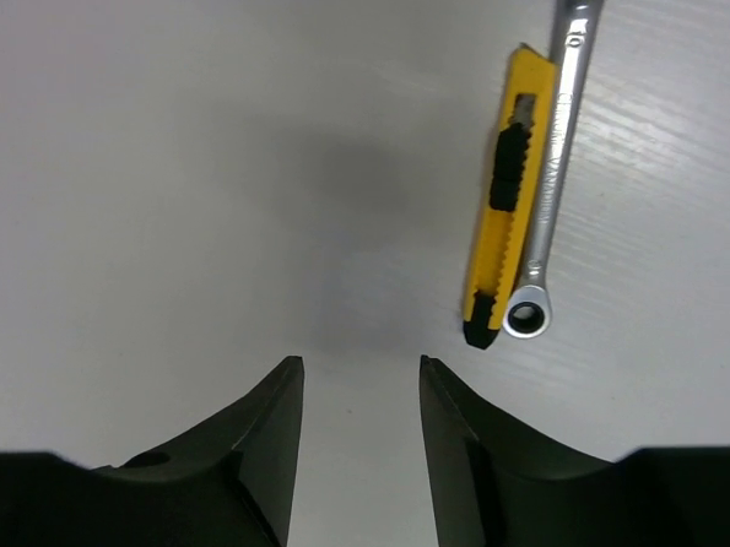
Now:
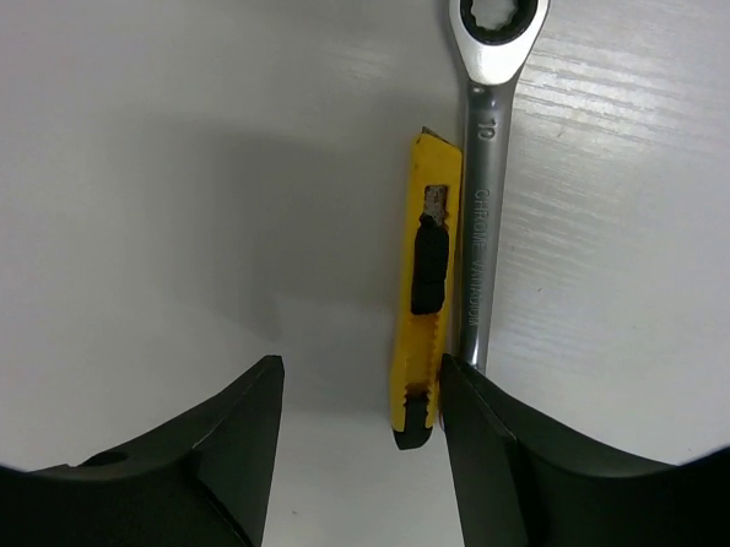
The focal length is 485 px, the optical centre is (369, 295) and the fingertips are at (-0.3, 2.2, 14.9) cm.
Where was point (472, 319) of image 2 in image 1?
[542, 217]
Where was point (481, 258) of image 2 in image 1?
[555, 158]
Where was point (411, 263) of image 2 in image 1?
[493, 160]
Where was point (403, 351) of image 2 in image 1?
[481, 243]
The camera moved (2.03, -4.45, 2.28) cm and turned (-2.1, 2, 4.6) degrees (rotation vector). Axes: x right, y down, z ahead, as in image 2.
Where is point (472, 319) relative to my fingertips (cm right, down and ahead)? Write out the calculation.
In image 1: (542, 217)
Lens distortion: small
With the camera's turn undone = (542, 217) rotated by (2.1, -2, -4.6) degrees = (517, 187)
Parallax in y = 187 - 319 = -132 px
Pixels from centre = 187 - 295 = -108 px
Depth = (focal length · move down - pixels from centre · move ahead) / parallax = (485 · (-4.45) - (-108) · 2.28) / (-132) = (-2158.25 - (-246.24)) / (-132) = -1912.01 / (-132) = 14.5 cm
Right of the camera = (x - centre x) · depth / focal length = (472 - 369) · 14.5 / 485 = 3.1 cm
Down from the camera = (y - centre y) · depth / focal length = (319 - 295) · 14.5 / 485 = 0.7 cm
From the fingertips = (right, down, depth) - fingertips = (3.1, 0.7, 14.5) - (-0.3, 2.2, 14.9) = (3.4, -1.5, -0.4) cm
Is that point where the fingertips would close? maybe
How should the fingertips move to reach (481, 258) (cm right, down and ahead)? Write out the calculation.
In image 1: (555, 158)
Lens distortion: small
With the camera's turn undone = (555, 158) rotated by (2.1, -2, -4.6) degrees = (526, 127)
Parallax in y = 127 - 258 = -131 px
Pixels from centre = 127 - 295 = -168 px
Depth = (focal length · move down - pixels from centre · move ahead) / parallax = (485 · (-4.45) - (-168) · 2.28) / (-131) = (-2158.25 - (-383.04)) / (-131) = -1775.21 / (-131) = 13.6 cm
Right of the camera = (x - centre x) · depth / focal length = (481 - 369) · 13.6 / 485 = 3.1 cm
Down from the camera = (y - centre y) · depth / focal length = (258 - 295) · 13.6 / 485 = -1.0 cm
From the fingertips = (right, down, depth) - fingertips = (3.1, -1.0, 13.6) - (-0.3, 2.2, 14.9) = (3.4, -3.2, -1.3) cm
Is that point where the fingertips would close? no
